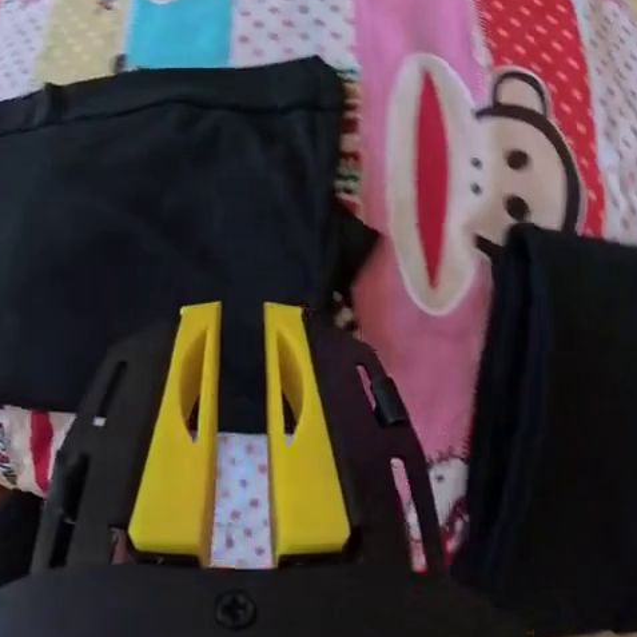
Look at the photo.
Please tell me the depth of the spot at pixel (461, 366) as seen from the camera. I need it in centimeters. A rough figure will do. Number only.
25
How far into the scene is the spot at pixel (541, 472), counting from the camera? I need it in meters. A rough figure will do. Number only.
0.21
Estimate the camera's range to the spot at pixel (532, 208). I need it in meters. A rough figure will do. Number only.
0.24
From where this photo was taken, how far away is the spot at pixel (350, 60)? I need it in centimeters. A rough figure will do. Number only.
25
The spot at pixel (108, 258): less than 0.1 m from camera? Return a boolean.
False
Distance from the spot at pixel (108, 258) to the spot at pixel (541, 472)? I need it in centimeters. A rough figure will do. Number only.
32
